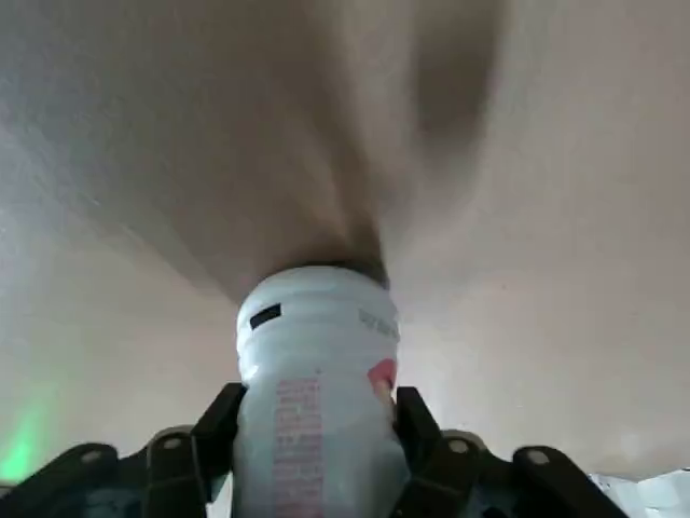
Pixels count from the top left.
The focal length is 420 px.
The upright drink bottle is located 45 mm from the end effector's fingertips.
